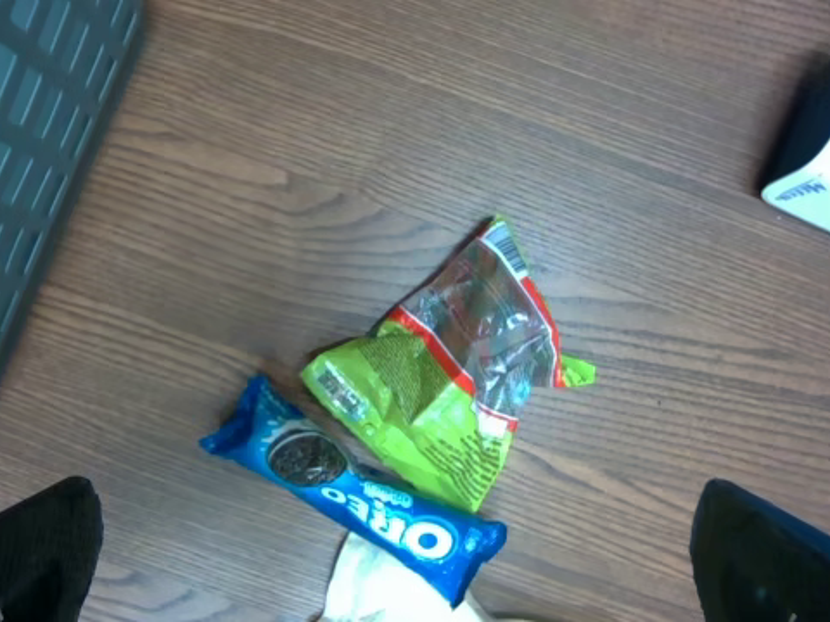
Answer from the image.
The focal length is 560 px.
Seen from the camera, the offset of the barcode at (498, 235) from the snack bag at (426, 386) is 5 cm to the right, 9 cm up and 1 cm forward.
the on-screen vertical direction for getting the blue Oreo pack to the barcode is up
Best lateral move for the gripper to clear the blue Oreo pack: left.
